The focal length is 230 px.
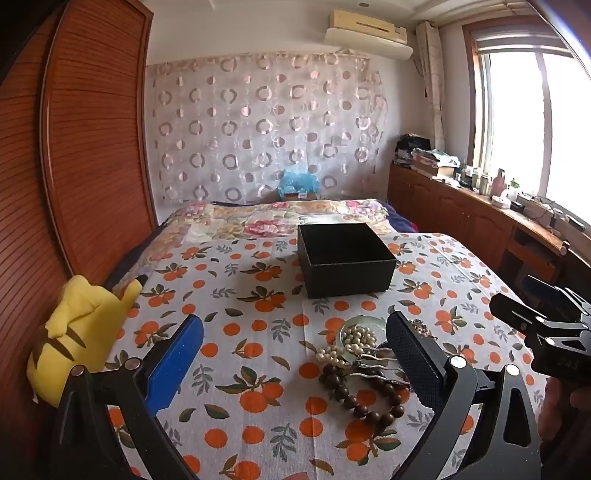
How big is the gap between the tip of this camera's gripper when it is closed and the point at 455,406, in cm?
10.2

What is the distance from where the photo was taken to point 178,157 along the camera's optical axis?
5.969ft

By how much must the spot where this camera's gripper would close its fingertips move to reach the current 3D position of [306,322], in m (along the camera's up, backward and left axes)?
(-0.055, -0.145, -0.015)

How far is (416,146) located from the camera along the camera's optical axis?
178.5 centimetres

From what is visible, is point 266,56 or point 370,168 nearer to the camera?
point 266,56

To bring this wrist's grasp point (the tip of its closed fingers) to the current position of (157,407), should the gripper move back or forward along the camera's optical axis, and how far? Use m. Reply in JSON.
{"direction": "back", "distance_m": 0.077}

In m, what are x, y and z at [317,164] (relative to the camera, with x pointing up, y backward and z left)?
(0.839, -2.074, -0.217)

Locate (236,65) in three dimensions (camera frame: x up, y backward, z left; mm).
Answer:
(1667, -1483, 524)

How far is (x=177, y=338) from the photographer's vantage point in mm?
80

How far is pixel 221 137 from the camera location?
1808 millimetres

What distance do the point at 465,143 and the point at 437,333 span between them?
6.828 ft

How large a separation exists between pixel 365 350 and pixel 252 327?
0.450 ft

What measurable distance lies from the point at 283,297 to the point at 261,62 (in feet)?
7.027

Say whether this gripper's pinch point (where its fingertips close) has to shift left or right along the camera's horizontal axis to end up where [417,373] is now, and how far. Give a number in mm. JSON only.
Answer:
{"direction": "right", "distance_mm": 47}

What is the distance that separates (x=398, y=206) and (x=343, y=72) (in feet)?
4.724

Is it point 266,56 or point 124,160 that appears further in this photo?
point 266,56

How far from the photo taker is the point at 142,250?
2.849 ft

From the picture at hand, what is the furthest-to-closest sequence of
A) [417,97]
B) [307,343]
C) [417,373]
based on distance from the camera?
[417,97] → [307,343] → [417,373]

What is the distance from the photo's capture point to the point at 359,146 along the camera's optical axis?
197.9cm

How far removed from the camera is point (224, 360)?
22.2 cm

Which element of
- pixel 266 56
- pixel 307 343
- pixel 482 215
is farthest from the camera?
pixel 266 56

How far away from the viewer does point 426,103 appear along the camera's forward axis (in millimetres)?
1713

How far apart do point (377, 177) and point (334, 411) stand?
233.1cm

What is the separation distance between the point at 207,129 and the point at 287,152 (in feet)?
2.602

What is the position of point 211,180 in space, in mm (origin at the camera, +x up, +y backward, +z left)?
(674, -1990, 799)

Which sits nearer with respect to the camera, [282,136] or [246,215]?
[246,215]

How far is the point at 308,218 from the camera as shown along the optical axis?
4.417 ft
